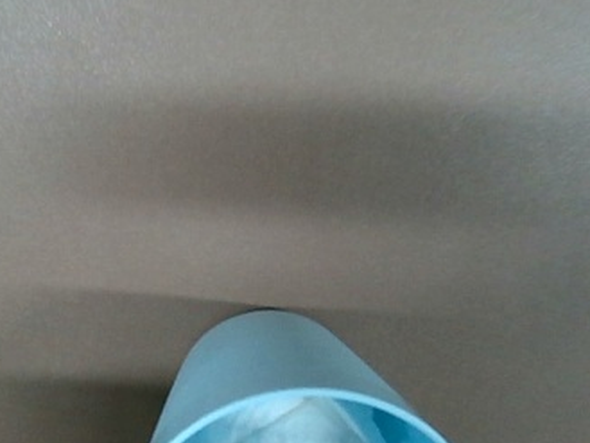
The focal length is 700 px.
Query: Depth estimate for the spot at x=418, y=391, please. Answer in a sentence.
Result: The spot at x=418, y=391 sits about 22.9 centimetres away.
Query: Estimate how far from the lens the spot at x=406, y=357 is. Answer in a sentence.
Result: I'd estimate 22.6 centimetres.
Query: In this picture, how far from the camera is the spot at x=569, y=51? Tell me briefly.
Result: Maybe 21.4 centimetres.
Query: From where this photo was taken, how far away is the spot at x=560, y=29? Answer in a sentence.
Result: I'd estimate 21.3 centimetres.
